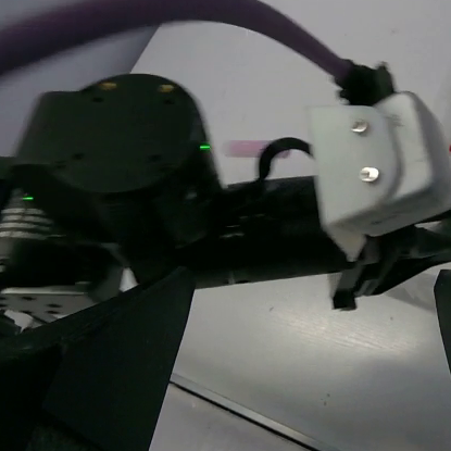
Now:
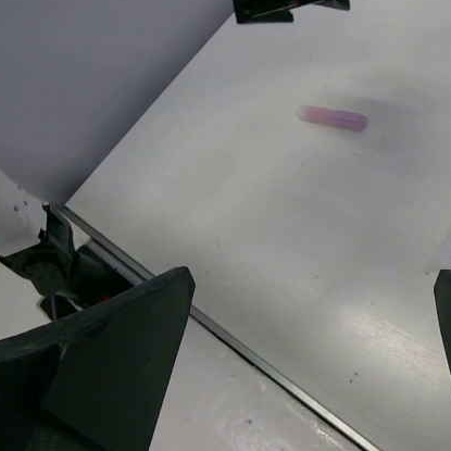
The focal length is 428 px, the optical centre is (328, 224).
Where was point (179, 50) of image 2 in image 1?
hidden
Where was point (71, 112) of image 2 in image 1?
out of view
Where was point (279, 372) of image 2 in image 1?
[255, 411]
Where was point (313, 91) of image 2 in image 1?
[232, 125]
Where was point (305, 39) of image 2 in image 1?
[215, 74]
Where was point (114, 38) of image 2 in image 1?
[15, 106]
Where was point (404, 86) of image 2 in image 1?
[319, 105]
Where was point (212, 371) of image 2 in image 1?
[187, 426]
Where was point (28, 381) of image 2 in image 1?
on the gripper
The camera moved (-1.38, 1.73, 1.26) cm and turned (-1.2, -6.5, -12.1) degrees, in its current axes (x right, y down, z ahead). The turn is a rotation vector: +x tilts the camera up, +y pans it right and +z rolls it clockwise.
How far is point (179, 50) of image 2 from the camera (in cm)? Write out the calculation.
Same point in image 1: hidden, so can't triangulate
Estimated depth ~ 91.1 cm
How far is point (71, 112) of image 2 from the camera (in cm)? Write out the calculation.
Same point in image 1: out of view, so can't triangulate
Estimated depth ~ 78.7 cm
